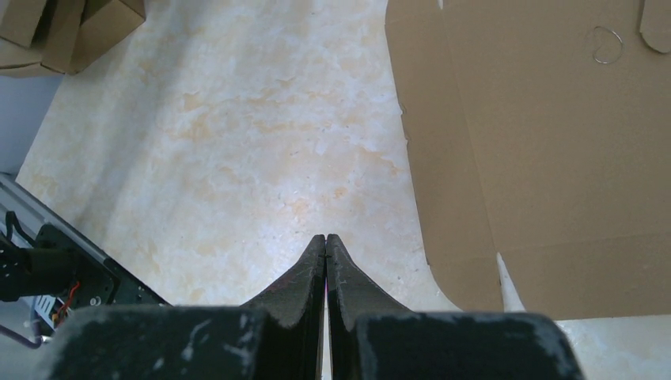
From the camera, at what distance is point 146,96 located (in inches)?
19.96

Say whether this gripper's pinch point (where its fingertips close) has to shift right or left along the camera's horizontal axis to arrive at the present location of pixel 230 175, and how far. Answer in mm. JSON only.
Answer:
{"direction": "left", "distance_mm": 125}

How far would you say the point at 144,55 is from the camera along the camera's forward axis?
1.728 ft

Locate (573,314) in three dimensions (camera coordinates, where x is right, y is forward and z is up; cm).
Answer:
(18.5, 26.3, -9.5)

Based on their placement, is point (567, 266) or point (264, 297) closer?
point (264, 297)

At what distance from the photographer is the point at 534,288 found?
27.7 cm

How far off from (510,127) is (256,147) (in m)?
0.274

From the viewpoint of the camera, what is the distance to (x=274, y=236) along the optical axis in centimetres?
37.9

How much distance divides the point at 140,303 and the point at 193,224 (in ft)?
0.410

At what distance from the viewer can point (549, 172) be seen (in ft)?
0.947

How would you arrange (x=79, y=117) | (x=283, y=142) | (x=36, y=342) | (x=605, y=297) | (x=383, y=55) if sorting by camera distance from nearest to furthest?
1. (x=605, y=297)
2. (x=383, y=55)
3. (x=283, y=142)
4. (x=36, y=342)
5. (x=79, y=117)

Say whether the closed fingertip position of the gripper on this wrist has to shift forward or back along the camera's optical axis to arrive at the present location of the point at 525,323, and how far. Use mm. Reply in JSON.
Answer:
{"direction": "back", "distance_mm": 116}

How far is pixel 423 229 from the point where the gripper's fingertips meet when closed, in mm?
191

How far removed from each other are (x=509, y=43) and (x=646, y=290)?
0.766 feet

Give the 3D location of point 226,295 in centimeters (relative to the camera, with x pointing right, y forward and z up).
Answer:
(-12.4, 38.8, -11.8)

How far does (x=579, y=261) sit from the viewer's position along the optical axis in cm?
26.8

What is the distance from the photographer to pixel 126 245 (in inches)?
18.29

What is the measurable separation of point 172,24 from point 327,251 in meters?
0.541

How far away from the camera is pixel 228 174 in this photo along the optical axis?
0.420 meters

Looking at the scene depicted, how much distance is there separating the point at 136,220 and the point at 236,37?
0.284m

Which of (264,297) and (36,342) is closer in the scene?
(264,297)

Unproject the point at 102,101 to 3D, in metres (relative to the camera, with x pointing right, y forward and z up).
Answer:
(-0.376, 0.545, 0.146)

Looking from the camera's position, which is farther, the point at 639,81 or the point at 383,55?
the point at 383,55

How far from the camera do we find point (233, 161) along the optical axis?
1.382 ft

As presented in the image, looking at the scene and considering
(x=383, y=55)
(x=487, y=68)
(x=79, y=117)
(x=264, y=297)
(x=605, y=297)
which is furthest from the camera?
(x=79, y=117)

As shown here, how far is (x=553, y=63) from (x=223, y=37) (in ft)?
1.311

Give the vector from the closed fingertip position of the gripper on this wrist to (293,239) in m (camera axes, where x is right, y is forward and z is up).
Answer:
(-0.041, 0.220, -0.030)
